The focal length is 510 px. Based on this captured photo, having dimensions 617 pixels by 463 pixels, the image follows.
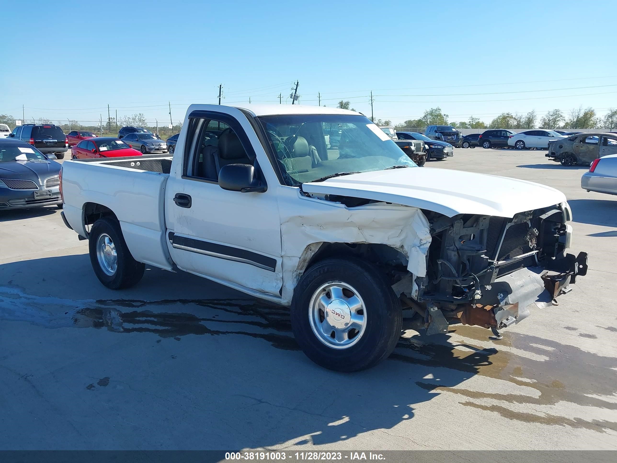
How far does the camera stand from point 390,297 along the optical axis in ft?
12.4

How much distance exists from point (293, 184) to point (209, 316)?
187cm

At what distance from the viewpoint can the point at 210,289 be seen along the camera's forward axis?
243 inches

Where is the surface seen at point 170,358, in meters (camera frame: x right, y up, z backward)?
(-1.18, -1.09, -4.38)

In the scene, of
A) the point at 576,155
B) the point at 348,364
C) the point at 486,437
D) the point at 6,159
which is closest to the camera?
the point at 486,437

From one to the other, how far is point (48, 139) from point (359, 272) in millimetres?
27110

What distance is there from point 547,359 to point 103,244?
16.4 feet

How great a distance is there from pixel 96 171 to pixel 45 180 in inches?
260

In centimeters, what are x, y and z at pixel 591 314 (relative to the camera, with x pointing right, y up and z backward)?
(294, -86, -531)

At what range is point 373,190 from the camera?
374 centimetres

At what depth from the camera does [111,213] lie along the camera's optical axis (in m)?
6.30

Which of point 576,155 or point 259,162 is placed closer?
point 259,162

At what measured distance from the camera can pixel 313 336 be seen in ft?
13.5

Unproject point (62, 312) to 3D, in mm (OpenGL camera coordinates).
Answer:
(-2650, -877, -5512)

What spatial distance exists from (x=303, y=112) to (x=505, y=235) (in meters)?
2.28

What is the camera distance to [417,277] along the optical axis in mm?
3576

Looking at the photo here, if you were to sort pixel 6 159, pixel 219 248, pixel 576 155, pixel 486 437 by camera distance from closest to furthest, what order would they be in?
pixel 486 437
pixel 219 248
pixel 6 159
pixel 576 155

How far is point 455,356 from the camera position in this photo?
4.39 metres

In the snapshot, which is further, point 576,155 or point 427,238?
point 576,155

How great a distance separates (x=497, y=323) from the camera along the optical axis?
3.63 meters

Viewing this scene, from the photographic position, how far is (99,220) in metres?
6.19

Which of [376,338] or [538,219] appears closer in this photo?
[376,338]

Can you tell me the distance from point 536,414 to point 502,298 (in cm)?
81
